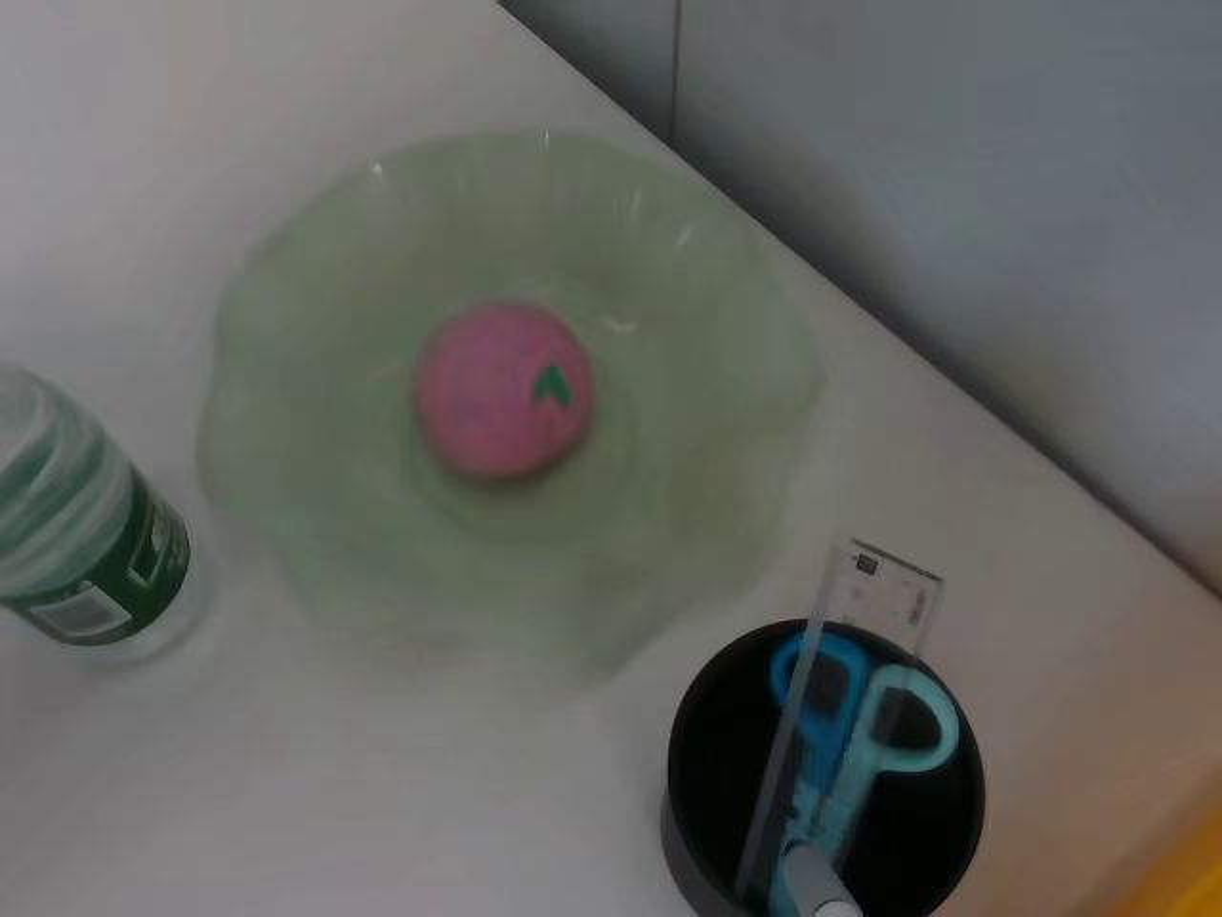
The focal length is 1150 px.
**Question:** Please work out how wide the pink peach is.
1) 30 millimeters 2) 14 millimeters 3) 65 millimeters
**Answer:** 3

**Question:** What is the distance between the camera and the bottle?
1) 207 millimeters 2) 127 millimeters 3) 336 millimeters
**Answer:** 3

